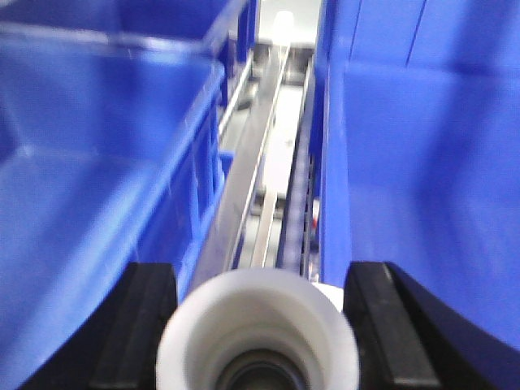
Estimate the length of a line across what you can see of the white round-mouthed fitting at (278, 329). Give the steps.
Actual size: about 4.1 cm
Edges: (165, 329), (351, 329)
Apparent size = 351 - 165 = 186 px
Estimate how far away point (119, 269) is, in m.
0.251
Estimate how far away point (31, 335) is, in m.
0.372
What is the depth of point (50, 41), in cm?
50.6
